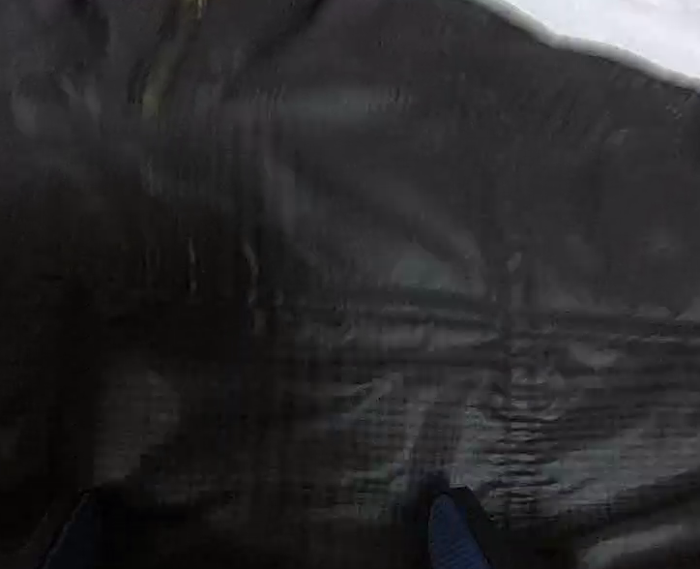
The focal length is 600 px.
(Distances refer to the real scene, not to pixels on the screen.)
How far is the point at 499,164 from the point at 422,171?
2.5 cm

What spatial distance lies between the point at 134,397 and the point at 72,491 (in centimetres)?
2.4

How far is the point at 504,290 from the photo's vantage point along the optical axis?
0.144 meters

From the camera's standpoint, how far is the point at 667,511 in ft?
0.390

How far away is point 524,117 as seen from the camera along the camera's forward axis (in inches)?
7.60

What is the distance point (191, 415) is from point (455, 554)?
60 mm

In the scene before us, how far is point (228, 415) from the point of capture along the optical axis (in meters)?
0.119

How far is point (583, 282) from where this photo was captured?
0.486 feet

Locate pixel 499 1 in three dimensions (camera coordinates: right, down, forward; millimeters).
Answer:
(80, -144, 275)

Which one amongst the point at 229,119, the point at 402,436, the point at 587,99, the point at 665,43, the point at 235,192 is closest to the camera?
the point at 402,436

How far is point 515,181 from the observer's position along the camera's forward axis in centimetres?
16.3

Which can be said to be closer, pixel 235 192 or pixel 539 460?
pixel 539 460

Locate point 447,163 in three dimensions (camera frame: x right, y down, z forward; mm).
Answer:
(28, -34, 164)

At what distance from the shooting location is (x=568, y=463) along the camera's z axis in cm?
12.4

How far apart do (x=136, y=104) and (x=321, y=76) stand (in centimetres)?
6.2

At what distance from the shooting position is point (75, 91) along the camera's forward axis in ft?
0.598

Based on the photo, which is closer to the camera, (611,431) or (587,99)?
(611,431)

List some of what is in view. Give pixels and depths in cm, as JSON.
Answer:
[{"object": "large dark grey quilted jacket", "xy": [248, 255], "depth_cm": 13.9}]
